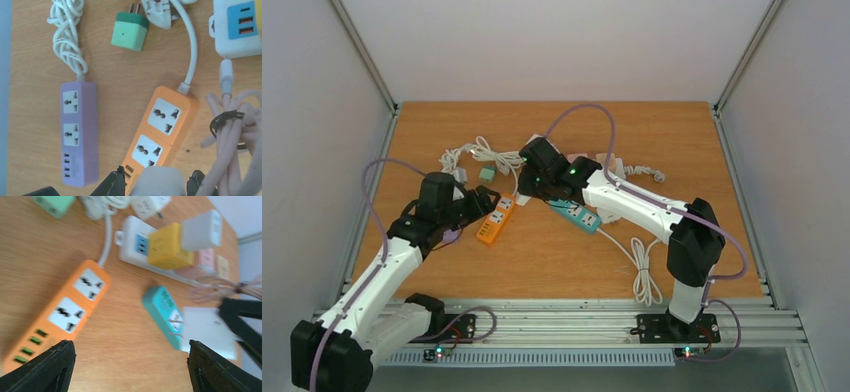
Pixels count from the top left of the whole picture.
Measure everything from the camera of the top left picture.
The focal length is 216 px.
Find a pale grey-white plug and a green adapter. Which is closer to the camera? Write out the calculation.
Pale grey-white plug: pixel (227, 75), depth ≈ 12.3 cm
Green adapter: pixel (130, 32), depth ≈ 27.9 cm
Comparison: 12.3 < 27.9
Answer: pale grey-white plug
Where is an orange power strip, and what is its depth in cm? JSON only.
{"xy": [159, 133], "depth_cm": 25.0}
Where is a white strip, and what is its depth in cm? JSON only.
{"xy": [227, 37], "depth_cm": 21.4}
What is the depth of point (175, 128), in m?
0.240
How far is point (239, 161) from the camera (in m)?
0.235
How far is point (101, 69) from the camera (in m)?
0.337
